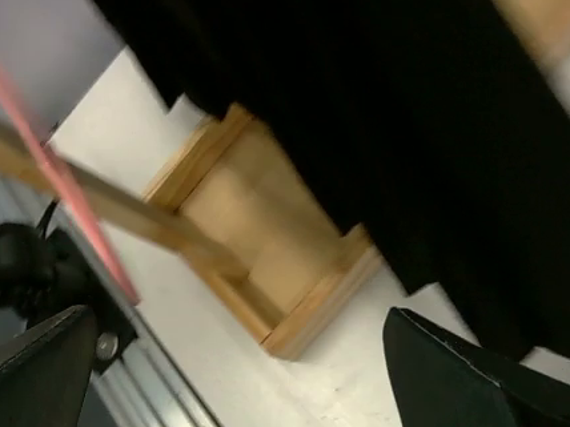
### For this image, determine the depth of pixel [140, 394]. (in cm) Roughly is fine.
53

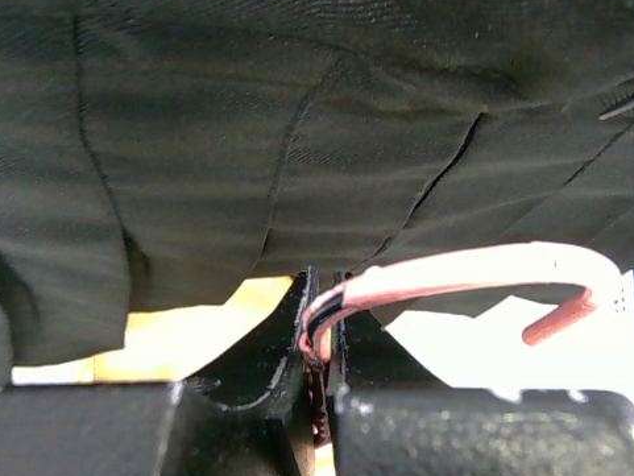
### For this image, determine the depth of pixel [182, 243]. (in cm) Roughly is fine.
18

